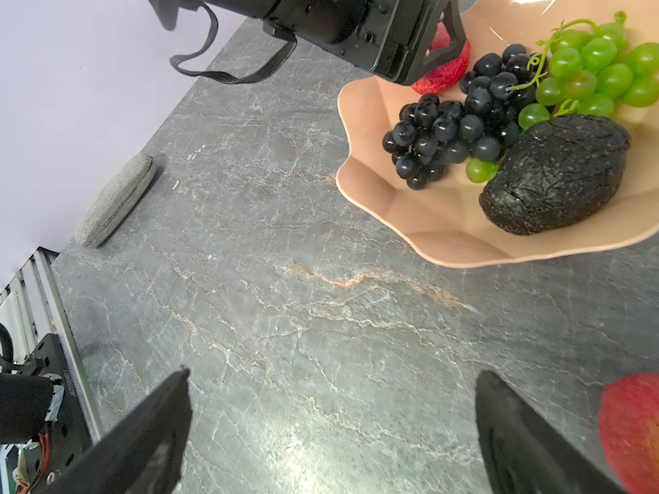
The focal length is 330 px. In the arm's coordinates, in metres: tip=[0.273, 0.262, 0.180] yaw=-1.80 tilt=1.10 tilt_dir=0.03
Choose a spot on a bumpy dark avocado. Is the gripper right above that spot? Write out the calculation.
Bumpy dark avocado: at (557, 175)
Going straight down, the gripper lands at: (438, 411)
Error right in the picture ≈ 0.098 m
Error up in the picture ≈ 0.101 m
Picture right, in the arm's axes = (cos(yaw), sin(yaw)) = (cos(-1.80), sin(-1.80)) = (-0.227, -0.974)
Picture up, in the arm's axes = (-sin(yaw), cos(yaw)) = (0.974, -0.227)
Move = error right × picture right + error up × picture up = 0.098 × (-0.227, -0.974) + 0.101 × (0.974, -0.227) = (0.076, -0.118) m
New position = tip + move = (0.273, 0.262) + (0.076, -0.118) = (0.349, 0.144) m
Distance to move = √(0.076² + (-0.118)²) = 0.140 m
Lined up (within 0.02 m)? 0.140 ≥ 0.02, so no
